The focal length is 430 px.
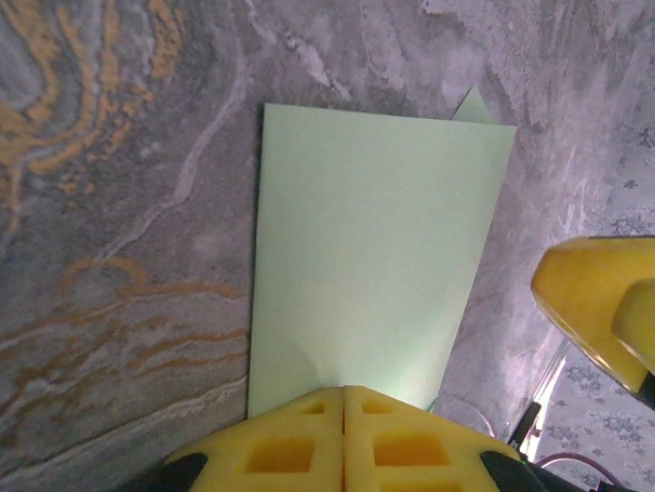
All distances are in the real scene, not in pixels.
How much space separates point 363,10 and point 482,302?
0.137 meters

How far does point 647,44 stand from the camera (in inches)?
14.54

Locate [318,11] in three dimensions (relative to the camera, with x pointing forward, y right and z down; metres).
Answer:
(0.063, -0.001, -0.035)

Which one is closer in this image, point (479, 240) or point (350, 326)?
point (350, 326)

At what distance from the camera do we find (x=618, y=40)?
0.841 ft

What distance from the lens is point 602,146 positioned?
32.7cm

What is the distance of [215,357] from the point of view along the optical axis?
0.066m

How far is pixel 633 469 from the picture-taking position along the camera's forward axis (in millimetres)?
580

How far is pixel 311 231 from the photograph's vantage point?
0.074 m

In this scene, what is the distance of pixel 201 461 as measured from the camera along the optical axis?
2.43 inches

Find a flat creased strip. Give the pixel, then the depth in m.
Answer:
[372,239], 0.090 m

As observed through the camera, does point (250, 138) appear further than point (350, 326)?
No

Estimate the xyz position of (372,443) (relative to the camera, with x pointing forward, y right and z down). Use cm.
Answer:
(6.7, 0.7, 3.1)

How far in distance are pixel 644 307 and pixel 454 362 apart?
8.2 cm

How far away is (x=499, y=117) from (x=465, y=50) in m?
0.038

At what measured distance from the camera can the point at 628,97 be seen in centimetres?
36.9

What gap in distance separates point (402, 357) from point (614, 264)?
0.082m

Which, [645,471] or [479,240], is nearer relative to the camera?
[479,240]
